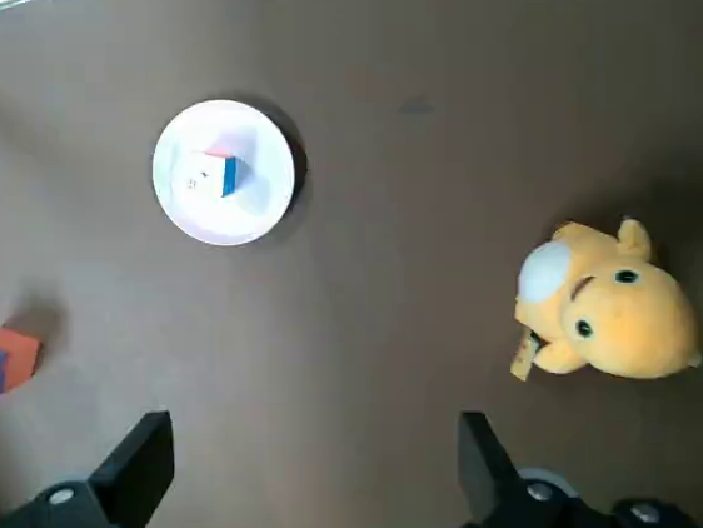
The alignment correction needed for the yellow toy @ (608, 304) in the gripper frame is 24.1 centimetres to the right and 3.0 centimetres down.
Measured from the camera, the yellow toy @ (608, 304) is 42.9 centimetres away.
